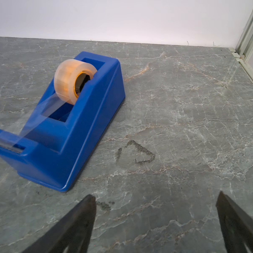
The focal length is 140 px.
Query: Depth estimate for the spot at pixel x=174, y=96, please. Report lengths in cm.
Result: Roughly 23.9 centimetres
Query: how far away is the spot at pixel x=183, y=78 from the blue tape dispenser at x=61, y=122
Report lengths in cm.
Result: Roughly 22.6 centimetres
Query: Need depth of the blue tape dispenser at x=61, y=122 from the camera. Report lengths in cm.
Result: Roughly 15.6 centimetres
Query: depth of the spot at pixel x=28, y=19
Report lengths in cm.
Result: Roughly 39.0 centimetres
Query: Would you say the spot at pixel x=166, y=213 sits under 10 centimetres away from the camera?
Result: No
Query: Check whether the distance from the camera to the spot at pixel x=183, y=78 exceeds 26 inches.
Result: No
